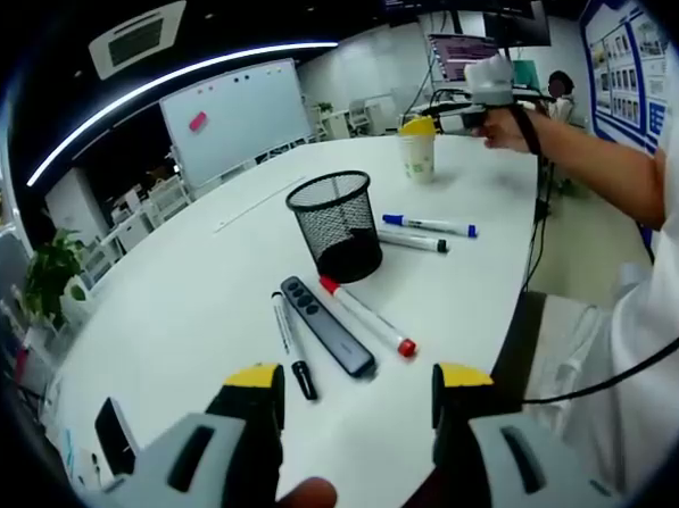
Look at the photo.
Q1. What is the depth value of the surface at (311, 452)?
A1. 12.7 centimeters

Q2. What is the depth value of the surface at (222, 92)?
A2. 101.7 centimeters

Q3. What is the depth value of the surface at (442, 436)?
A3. 6.5 centimeters

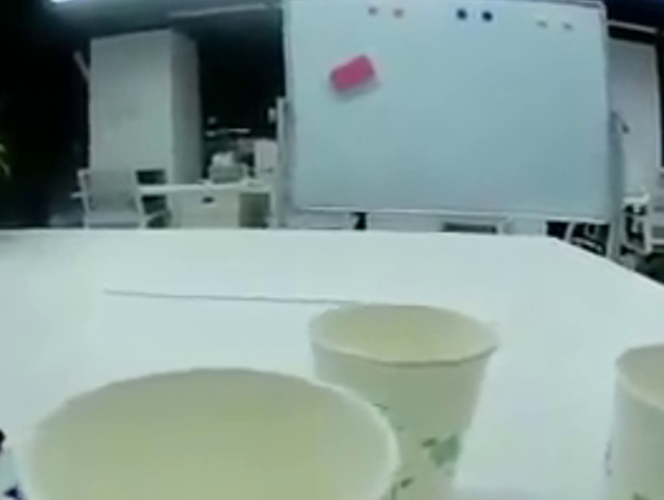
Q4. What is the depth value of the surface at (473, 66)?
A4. 129.4 centimeters

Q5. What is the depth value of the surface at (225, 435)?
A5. 11.7 centimeters

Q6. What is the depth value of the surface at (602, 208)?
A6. 130.3 centimeters

